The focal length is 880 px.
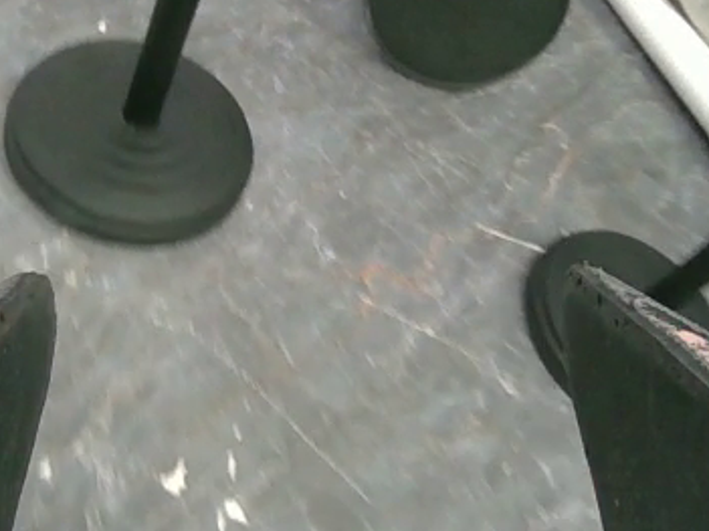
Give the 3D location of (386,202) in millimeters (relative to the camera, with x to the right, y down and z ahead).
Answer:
(16, -32, 441)

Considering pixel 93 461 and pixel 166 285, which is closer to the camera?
pixel 93 461

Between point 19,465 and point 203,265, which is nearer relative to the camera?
point 19,465

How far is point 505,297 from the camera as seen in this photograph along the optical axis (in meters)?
0.438

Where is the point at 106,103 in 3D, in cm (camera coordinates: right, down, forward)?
(-11.1, -7.2, 38.0)

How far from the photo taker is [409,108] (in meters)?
0.486

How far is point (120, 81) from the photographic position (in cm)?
39.1

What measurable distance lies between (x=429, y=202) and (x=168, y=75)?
0.515ft

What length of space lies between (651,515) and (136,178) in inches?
11.59

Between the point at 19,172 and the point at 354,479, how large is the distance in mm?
187

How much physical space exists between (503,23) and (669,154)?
0.509 ft

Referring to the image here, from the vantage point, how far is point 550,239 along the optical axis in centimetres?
47.2

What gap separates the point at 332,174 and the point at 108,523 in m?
0.200

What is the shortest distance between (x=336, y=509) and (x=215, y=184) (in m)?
0.147

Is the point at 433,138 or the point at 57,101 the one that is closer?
the point at 57,101

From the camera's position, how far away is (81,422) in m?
0.322

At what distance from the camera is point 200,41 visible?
45.1 centimetres

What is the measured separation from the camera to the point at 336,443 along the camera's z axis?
36.0cm

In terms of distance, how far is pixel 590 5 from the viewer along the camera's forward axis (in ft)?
2.042

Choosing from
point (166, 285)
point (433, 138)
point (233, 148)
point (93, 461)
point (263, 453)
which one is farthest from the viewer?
point (433, 138)

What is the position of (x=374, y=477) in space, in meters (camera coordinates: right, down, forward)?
(0.007, 0.084, 0.358)

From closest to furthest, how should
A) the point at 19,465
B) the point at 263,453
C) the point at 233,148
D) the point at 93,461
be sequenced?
the point at 19,465 → the point at 93,461 → the point at 263,453 → the point at 233,148

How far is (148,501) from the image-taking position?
0.318 metres
